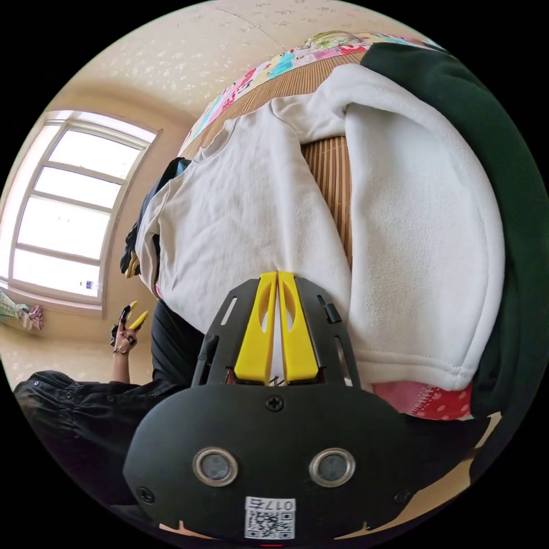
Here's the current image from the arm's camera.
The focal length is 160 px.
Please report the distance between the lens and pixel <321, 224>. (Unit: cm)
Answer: 15.7 cm.
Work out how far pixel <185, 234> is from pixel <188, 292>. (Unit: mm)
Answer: 170 mm.
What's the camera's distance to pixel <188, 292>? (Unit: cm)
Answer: 32.2 cm.
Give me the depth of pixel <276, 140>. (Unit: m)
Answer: 0.222 m.
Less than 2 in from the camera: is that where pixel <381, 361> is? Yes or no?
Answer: No.
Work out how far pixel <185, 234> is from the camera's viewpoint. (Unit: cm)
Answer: 38.3 cm.
